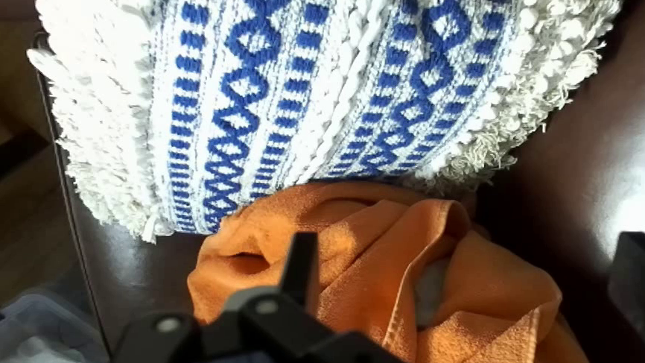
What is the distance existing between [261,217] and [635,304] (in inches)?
18.69

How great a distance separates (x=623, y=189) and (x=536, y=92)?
11.9cm

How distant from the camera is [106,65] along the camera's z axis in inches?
17.30

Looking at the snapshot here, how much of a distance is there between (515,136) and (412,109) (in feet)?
0.432

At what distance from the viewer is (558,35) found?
43.6 centimetres

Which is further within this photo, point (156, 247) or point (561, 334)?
point (156, 247)

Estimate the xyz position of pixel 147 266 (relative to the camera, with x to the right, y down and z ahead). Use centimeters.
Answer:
(-25.5, 12.5, 81.7)

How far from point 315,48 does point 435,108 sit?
0.129 meters

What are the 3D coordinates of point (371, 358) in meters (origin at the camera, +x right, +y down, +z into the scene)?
(0.008, 0.030, 0.090)

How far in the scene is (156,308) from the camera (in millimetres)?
867

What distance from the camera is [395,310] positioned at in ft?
1.605

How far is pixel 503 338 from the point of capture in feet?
1.509

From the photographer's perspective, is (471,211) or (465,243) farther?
(471,211)

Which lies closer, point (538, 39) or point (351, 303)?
point (538, 39)

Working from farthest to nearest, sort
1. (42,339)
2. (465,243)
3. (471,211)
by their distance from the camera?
1. (42,339)
2. (471,211)
3. (465,243)

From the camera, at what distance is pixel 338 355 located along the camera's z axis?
91 millimetres

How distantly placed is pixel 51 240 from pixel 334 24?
1.291m

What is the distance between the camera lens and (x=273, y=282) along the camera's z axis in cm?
57.2

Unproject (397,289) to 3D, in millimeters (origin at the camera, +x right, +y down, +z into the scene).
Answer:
(72, 104, 518)

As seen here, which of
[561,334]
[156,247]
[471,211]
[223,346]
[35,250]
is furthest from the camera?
[35,250]

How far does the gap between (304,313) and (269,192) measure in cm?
48.1

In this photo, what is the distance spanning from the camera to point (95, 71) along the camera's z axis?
451mm

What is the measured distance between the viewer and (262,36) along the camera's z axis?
40.0 centimetres
